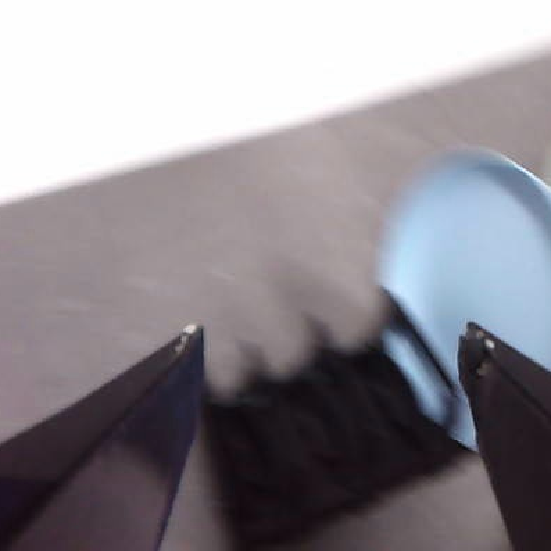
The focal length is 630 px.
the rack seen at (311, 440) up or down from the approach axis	down
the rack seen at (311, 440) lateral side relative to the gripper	left
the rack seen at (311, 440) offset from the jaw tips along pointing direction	27.1 centimetres
